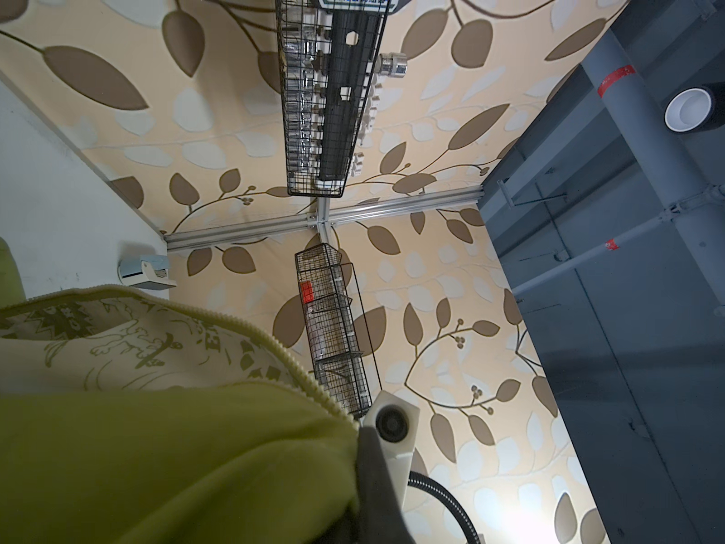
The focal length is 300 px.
- How far is the surface at [348, 491] to the surface at [413, 63] (cm)?
- 60.2 cm
- What's the z-distance of the surface at [348, 491] from the camera (cm)?
- 7.1 cm
- Depth estimate for the surface at [502, 89], please. Measure in cm.
- 63.8 cm
- How far is the surface at [557, 503] away from the surface at [657, 495] (cm)?
- 290.5 cm
- Give me the depth of the surface at [657, 495]. Measure in cm.
- 255.1 cm
